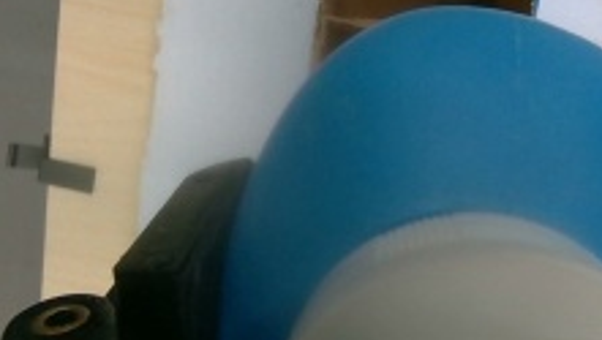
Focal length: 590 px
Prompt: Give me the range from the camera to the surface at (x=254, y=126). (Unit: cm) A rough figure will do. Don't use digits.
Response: forty-six centimetres

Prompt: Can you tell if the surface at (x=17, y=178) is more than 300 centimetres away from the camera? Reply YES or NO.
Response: NO

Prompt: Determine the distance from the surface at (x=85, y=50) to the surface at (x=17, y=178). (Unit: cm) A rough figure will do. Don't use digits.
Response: eighty-six centimetres

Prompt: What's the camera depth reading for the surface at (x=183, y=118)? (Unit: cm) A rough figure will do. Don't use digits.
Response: forty-six centimetres

